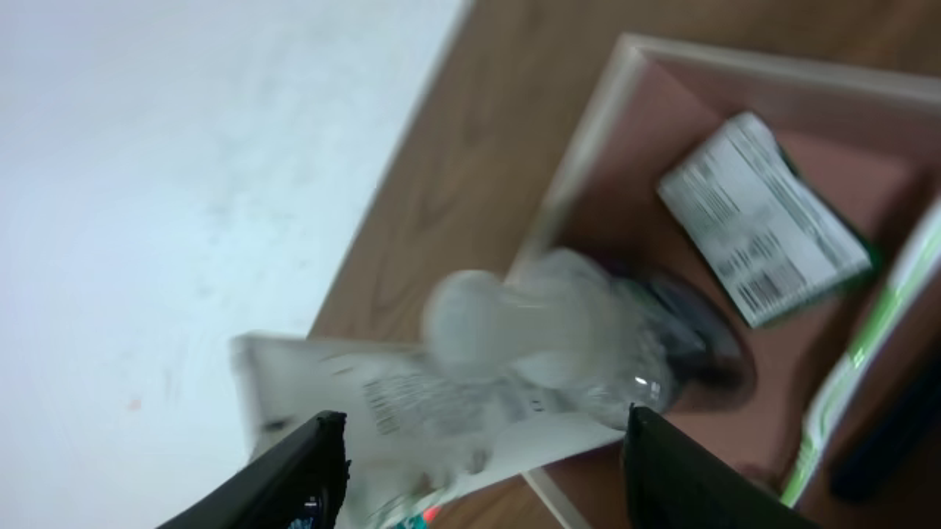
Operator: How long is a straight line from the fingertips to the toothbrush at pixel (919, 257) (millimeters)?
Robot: 203
